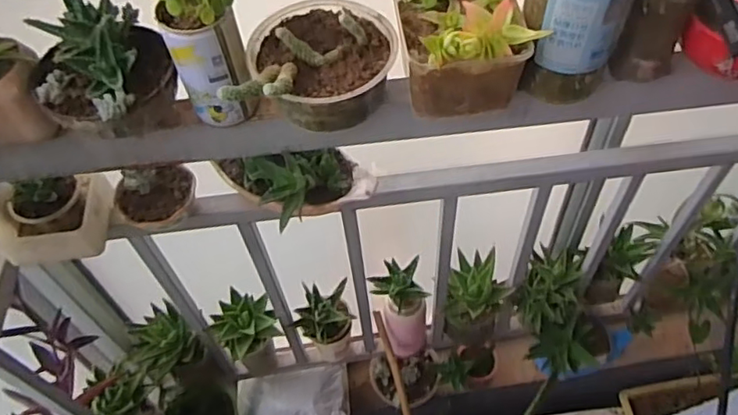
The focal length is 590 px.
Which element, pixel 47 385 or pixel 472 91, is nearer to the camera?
pixel 472 91

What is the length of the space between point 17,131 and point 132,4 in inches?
6.29

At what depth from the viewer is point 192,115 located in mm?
612

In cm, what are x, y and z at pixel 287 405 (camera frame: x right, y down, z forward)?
(-15.0, 37.3, 111.7)

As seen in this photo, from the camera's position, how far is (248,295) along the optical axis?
38.86 inches

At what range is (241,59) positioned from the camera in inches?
21.97

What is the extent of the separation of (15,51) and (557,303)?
834 millimetres

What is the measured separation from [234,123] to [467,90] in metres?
0.233

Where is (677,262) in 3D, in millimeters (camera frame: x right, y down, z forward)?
(562, 100, 1020)

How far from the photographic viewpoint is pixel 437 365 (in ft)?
3.726

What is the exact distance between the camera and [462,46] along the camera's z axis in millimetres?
492

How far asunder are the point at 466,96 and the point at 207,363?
73.4 centimetres

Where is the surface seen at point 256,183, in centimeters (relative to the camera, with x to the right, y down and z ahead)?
(-12.8, -2.7, 69.3)

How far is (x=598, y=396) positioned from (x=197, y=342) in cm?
83.4

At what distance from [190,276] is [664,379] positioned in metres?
0.989

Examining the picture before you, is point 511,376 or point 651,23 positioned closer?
point 651,23

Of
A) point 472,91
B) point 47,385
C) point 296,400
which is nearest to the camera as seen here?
point 472,91

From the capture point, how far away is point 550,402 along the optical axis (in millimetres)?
1227

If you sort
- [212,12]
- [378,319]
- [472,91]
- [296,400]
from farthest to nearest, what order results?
[296,400] → [378,319] → [472,91] → [212,12]

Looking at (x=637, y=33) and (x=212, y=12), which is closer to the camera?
(x=212, y=12)

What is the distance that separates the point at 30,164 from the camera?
2.143 feet

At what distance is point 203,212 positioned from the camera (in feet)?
2.378

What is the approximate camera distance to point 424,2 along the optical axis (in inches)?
22.33
